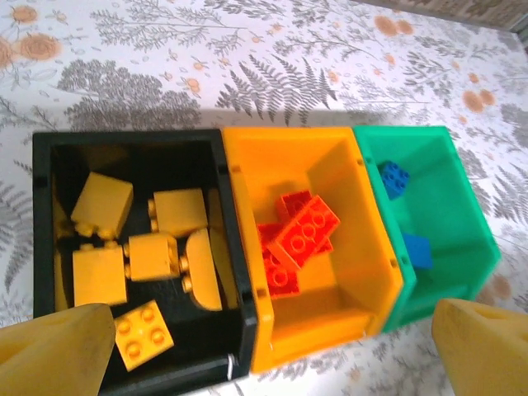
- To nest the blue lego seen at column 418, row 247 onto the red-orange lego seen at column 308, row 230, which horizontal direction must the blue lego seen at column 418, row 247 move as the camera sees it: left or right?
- left
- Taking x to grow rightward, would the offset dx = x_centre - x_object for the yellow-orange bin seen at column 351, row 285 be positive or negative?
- negative
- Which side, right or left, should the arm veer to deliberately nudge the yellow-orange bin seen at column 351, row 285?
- right
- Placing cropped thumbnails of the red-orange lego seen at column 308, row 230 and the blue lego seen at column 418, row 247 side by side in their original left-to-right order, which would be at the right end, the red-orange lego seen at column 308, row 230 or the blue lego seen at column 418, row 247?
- the blue lego
